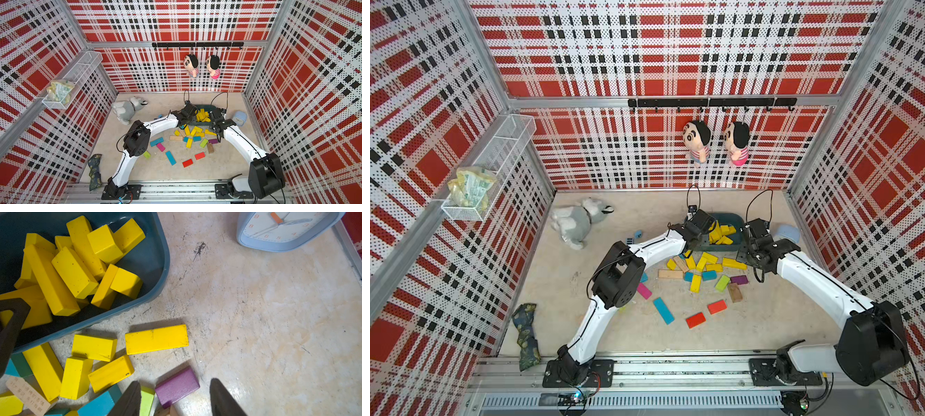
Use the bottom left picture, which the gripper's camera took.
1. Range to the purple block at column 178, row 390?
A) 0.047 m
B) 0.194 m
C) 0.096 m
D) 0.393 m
B
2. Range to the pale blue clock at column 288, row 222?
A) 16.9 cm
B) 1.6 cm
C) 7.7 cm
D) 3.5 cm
A
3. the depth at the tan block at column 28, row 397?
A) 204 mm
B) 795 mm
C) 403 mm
A
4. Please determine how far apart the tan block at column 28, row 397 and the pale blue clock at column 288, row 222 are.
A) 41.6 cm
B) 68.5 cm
A
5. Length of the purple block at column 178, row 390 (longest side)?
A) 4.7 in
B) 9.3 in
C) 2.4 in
C
